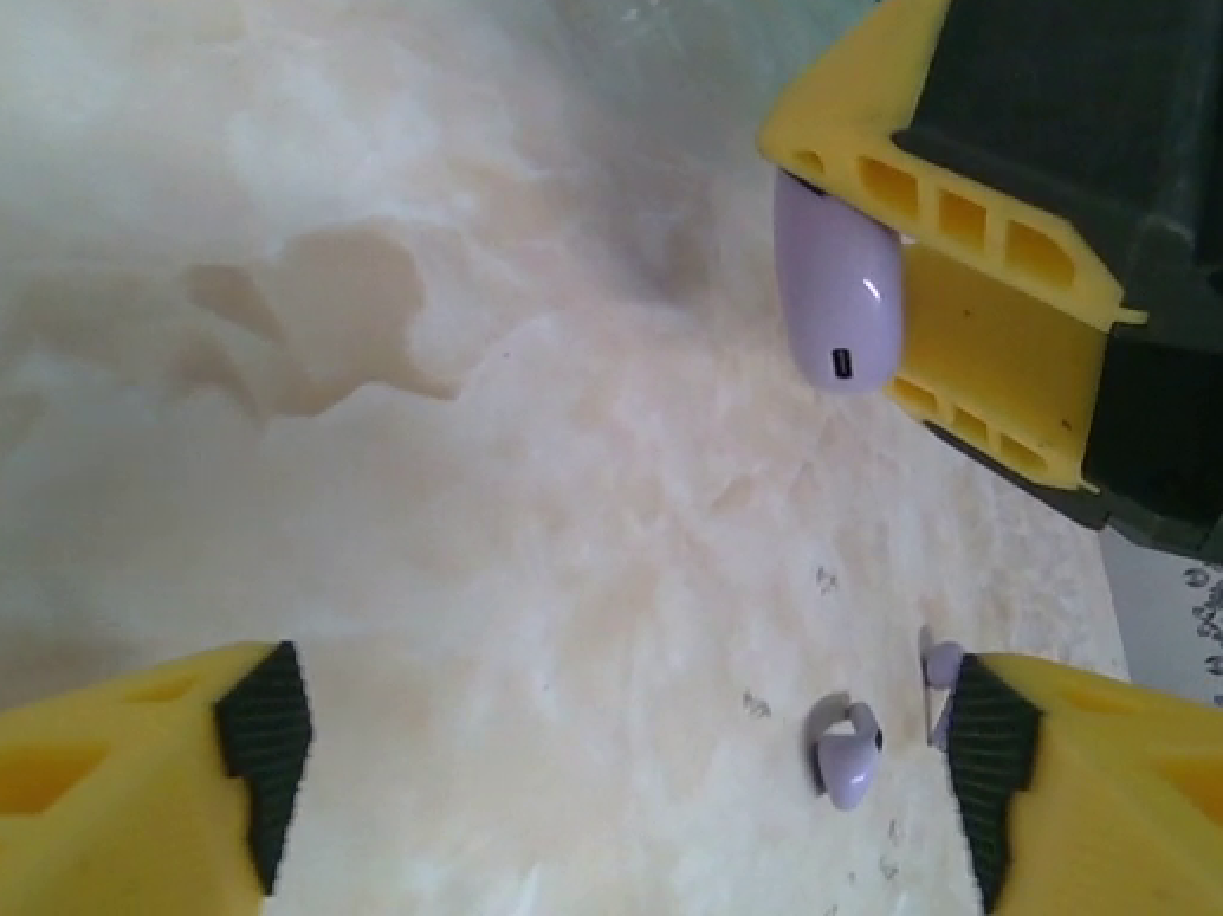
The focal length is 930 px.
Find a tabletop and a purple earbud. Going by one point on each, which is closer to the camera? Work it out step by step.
Tabletop: at (471, 491), depth ≈ 14.6 cm
Purple earbud: at (843, 756), depth ≈ 21.5 cm
Compare the depths: 14.6 < 21.5
Closer: tabletop
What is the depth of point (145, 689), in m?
0.079
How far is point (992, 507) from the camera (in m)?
0.397
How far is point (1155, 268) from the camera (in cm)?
10.8
